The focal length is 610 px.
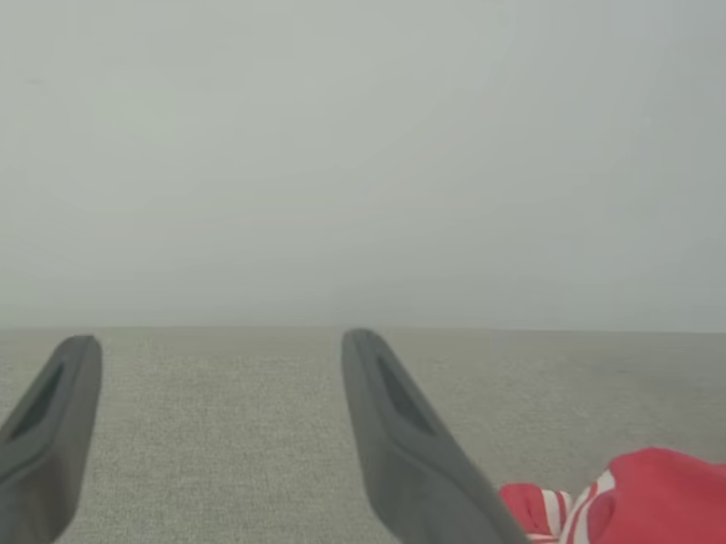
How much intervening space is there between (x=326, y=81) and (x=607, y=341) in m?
0.342

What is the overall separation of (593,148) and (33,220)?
588 millimetres

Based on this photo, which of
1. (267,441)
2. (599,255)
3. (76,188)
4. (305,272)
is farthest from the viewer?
(599,255)

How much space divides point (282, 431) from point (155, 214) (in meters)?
0.330

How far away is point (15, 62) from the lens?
19.88 inches

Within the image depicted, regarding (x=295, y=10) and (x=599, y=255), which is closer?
(x=295, y=10)

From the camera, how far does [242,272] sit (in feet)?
2.107

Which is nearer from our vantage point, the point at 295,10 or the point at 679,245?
the point at 295,10

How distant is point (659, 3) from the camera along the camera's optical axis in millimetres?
665

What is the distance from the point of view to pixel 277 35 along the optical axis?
56.5 centimetres

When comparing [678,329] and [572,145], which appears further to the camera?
[678,329]

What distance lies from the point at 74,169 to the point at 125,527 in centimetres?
40.1

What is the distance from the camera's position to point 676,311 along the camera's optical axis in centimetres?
83.2

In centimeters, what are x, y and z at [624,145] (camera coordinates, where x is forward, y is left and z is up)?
(71.5, -27.4, 13.5)

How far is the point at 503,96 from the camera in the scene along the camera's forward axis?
2.145 feet

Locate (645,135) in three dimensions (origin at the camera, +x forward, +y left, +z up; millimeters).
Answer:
(718, -297, 146)

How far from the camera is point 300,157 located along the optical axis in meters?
0.615

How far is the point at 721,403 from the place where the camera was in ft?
1.535

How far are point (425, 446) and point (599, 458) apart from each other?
0.333 m

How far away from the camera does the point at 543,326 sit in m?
0.781

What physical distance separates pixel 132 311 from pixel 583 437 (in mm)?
445

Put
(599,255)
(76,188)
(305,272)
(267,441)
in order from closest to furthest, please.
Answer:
(267,441), (76,188), (305,272), (599,255)

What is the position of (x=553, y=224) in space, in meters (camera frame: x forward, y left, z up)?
(0.730, -0.207, 0.052)
